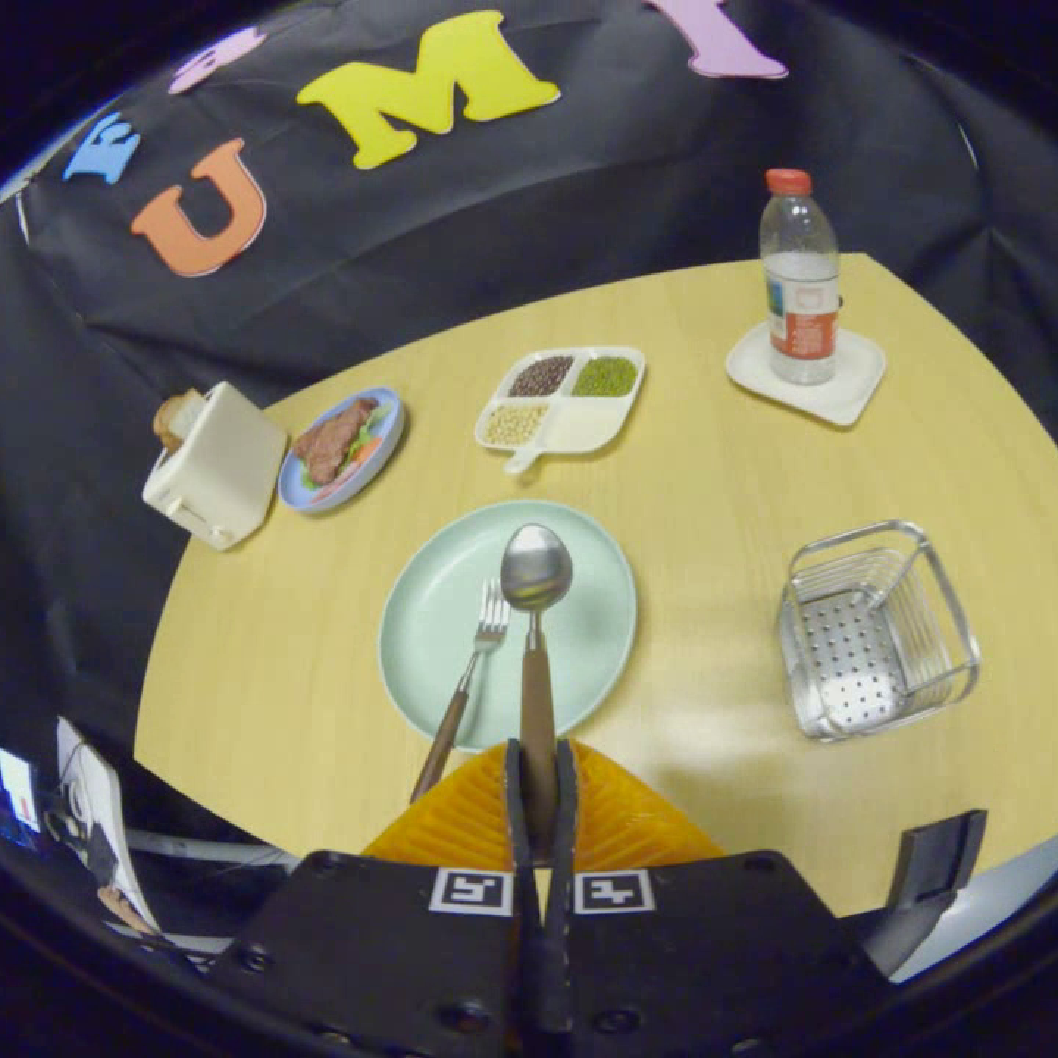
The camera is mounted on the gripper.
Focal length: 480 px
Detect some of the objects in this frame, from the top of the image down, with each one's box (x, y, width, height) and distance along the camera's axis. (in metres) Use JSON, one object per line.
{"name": "plastic bottle", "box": [758, 169, 83, 216], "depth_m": 0.250}
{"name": "white divided tray", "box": [473, 347, 172, 128], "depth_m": 0.428}
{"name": "white toaster", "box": [143, 382, 145, 168], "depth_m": 0.478}
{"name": "blue plate", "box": [276, 388, 131, 125], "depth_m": 0.544}
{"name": "bread slice", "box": [153, 388, 53, 66], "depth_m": 0.439}
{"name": "brown meat", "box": [292, 397, 86, 89], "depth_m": 0.537}
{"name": "light green plate", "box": [379, 500, 259, 249], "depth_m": 0.361}
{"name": "metal wire basket", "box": [777, 520, 203, 221], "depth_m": 0.236}
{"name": "fork with brown handle", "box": [410, 579, 100, 223], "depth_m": 0.345}

